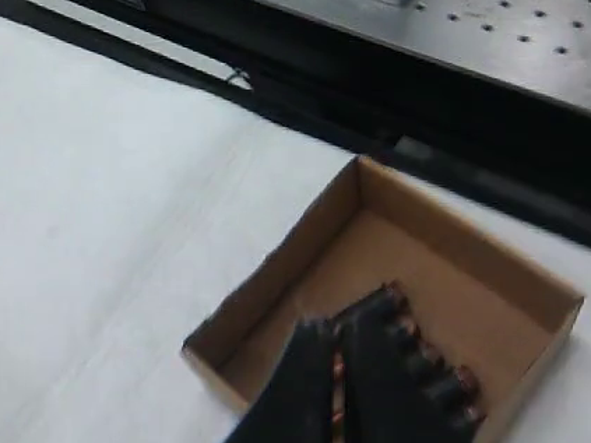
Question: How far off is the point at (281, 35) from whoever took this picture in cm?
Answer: 50.4

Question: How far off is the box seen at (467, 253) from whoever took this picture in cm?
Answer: 39.4

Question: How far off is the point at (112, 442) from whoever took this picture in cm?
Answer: 39.5

